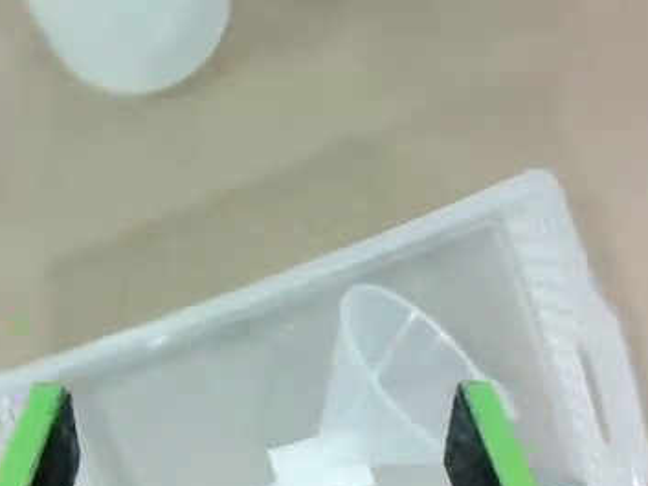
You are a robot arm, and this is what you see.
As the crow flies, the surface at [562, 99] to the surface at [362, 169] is 117 millimeters.
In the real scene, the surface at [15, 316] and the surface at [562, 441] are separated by 322 millimeters, point to point.
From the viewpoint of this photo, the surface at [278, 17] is 348 millimeters away.
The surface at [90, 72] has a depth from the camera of 329 millimeters.
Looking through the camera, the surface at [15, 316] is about 359 millimeters away.
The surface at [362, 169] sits 346 millimeters from the camera.
